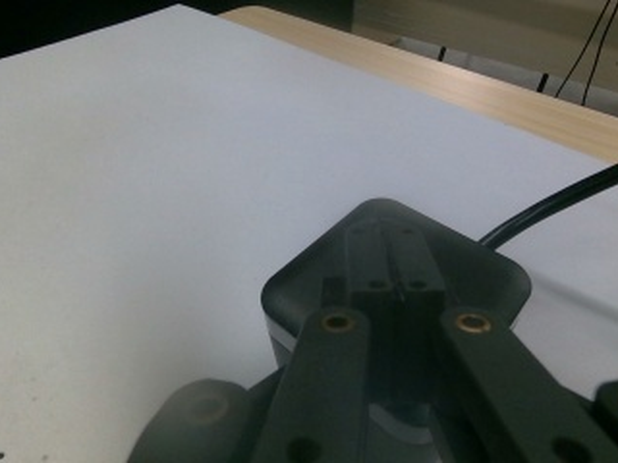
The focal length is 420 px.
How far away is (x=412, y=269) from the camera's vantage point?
0.280 feet

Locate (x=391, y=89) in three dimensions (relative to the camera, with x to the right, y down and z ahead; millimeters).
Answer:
(62, -107, 313)

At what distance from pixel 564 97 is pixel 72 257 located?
1378mm

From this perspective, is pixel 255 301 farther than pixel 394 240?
Yes

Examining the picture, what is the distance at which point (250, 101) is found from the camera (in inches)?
12.31

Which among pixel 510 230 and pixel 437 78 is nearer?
pixel 510 230

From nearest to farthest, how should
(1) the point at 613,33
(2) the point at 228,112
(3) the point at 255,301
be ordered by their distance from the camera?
(3) the point at 255,301 → (2) the point at 228,112 → (1) the point at 613,33

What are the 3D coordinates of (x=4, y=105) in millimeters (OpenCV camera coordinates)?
(-228, -95, 332)

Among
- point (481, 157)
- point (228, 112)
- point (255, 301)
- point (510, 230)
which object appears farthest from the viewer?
point (228, 112)

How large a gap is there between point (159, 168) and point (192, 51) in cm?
17.6

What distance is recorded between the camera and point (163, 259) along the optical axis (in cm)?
20.8

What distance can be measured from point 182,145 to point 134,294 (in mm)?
118

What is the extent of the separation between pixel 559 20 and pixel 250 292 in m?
1.31

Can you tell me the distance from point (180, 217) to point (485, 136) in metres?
0.19

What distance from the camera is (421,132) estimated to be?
270 mm

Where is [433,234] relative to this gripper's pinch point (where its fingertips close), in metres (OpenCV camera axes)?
(0.017, -0.006, 0.001)

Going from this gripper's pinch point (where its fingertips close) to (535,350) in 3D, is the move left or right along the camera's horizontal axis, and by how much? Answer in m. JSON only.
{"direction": "right", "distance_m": 0.072}

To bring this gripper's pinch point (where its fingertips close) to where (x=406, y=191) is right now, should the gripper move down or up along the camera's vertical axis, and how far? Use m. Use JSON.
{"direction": "up", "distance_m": 0.028}

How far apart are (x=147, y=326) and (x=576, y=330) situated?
0.18 meters

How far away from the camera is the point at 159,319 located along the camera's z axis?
18.4 cm

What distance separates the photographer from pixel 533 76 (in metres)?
1.22

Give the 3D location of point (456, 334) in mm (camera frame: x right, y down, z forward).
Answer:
(23, 16, 64)

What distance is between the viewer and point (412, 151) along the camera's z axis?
25.6 centimetres

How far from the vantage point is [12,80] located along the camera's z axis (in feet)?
1.19

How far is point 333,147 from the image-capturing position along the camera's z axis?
0.866 ft

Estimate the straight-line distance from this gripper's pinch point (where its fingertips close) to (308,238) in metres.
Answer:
0.10
